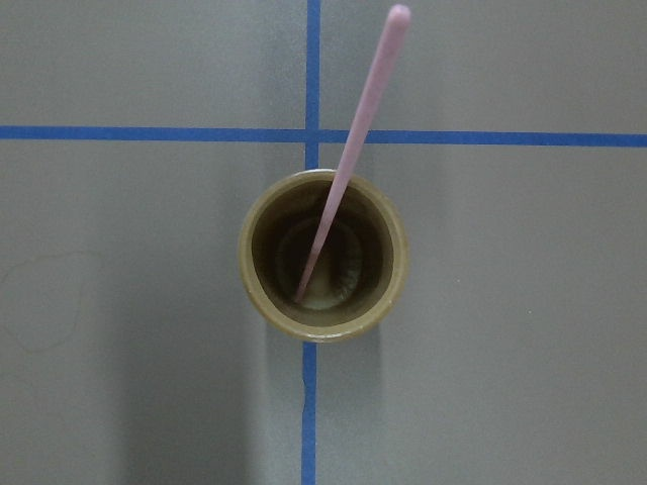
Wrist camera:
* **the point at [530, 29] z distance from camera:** 36.4 centimetres
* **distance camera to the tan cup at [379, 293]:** 23.5 centimetres
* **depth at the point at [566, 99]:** 36.1 centimetres
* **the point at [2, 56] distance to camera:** 35.1 centimetres
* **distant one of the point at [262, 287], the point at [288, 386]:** the point at [288, 386]
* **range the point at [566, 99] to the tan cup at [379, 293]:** 24.5 centimetres
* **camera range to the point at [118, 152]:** 34.9 centimetres
